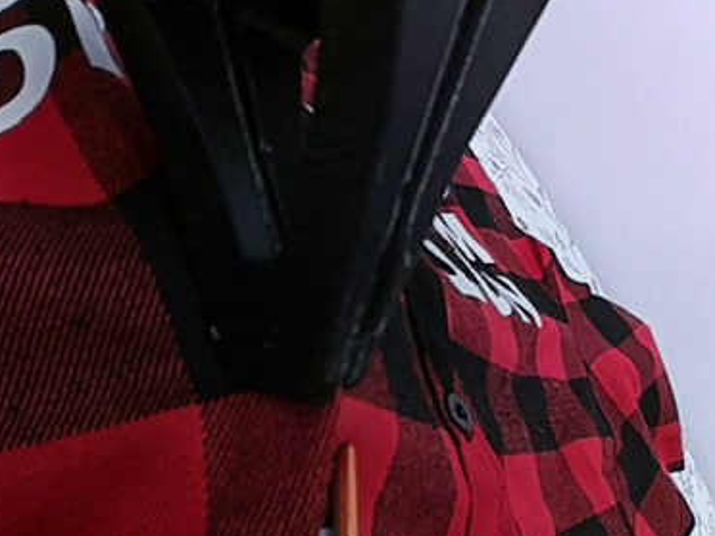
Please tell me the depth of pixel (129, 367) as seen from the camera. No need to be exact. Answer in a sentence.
Pixel (129, 367) is at a depth of 8 cm.
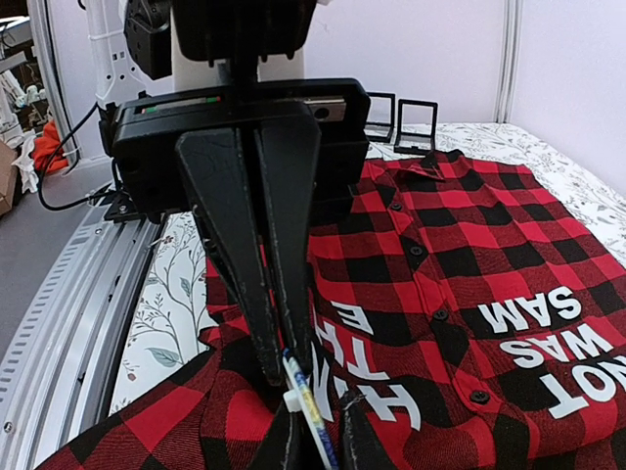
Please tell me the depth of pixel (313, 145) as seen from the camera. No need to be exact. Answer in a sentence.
Pixel (313, 145) is at a depth of 10 cm.
